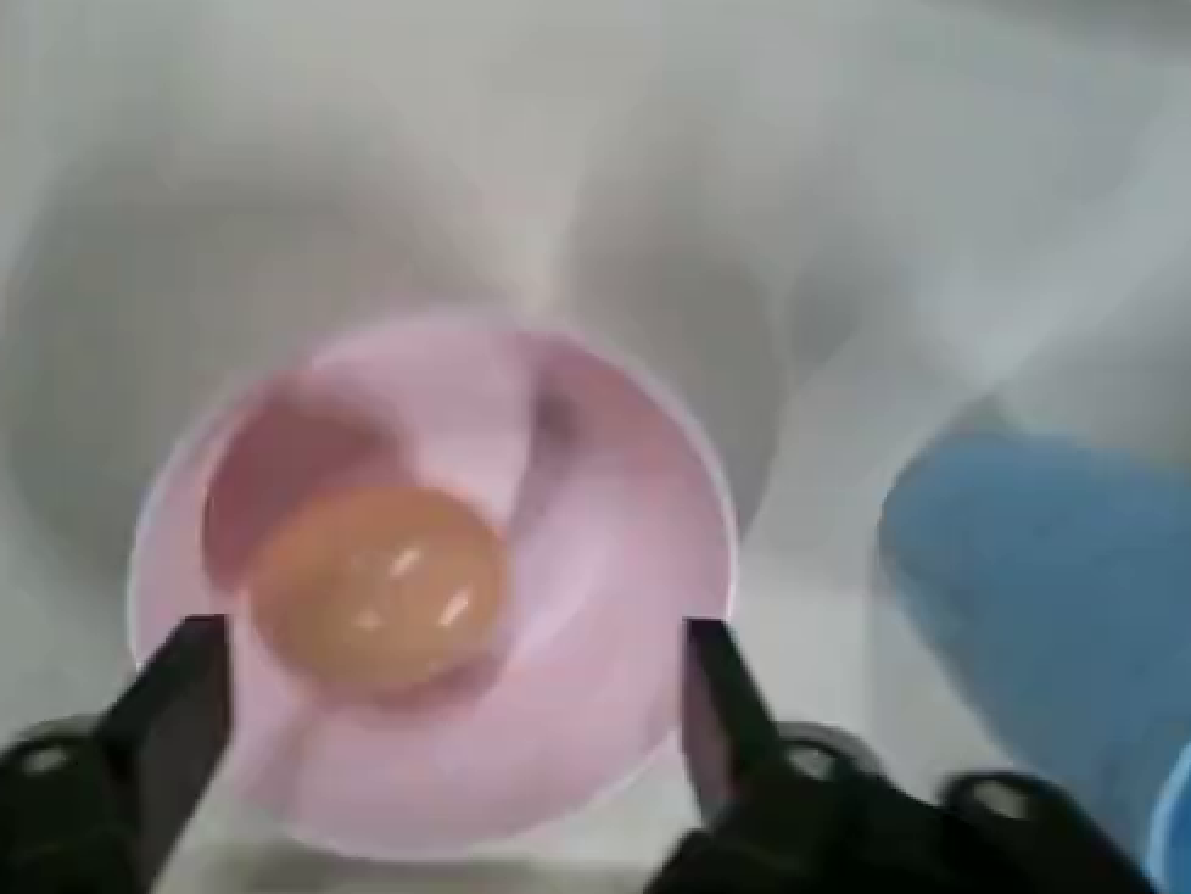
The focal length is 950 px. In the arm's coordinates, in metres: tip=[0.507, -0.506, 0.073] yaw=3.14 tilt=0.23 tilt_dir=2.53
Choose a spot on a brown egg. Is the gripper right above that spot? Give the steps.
Brown egg: pixel (378, 588)
Going straight down, the gripper lands at: (429, 507)
Error right in the picture ≈ -0.013 m
Error up in the picture ≈ -0.013 m
Picture right, in the arm's axes = (cos(yaw), sin(yaw)) = (cos(3.14), sin(3.14)) = (-1.000, 0.002)
Picture up, in the arm's axes = (-sin(yaw), cos(yaw)) = (-0.002, -1.000)
Move = error right × picture right + error up × picture up = -0.013 × (-1.000, 0.002) + (-0.013) × (-0.002, -1.000) = (0.013, 0.013) m
New position = tip + move = (0.507, -0.506) + (0.013, 0.013) = (0.520, -0.493) m
Distance to move = √(0.013² + 0.013²) = 0.018 m
Lined up (within 0.02 m)? 0.018 < 0.02, so yes
